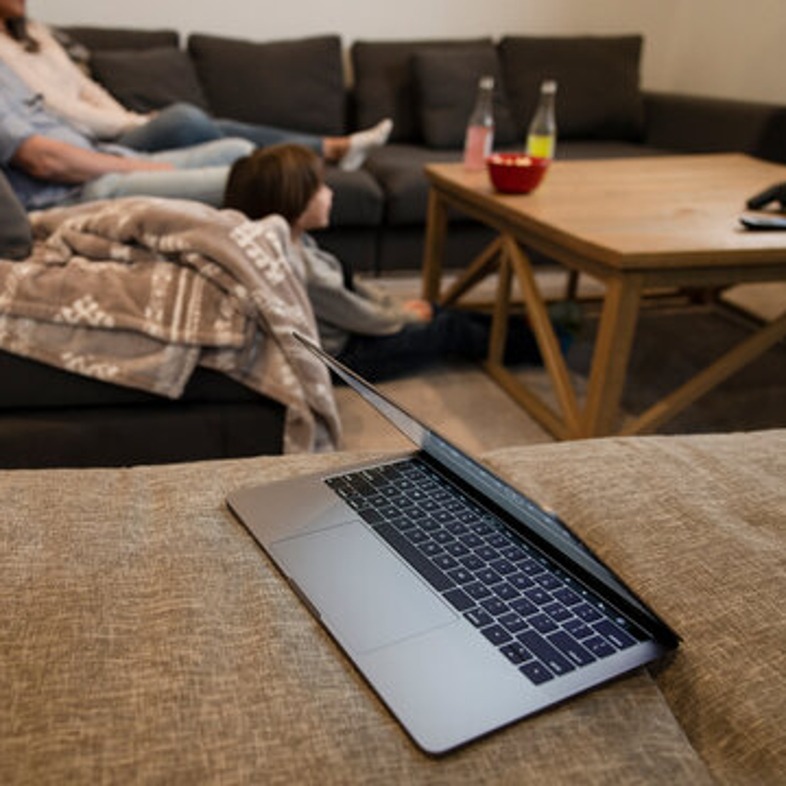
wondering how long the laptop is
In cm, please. 33.5
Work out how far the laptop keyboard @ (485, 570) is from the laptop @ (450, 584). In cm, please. 3.6
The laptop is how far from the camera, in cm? 71.1
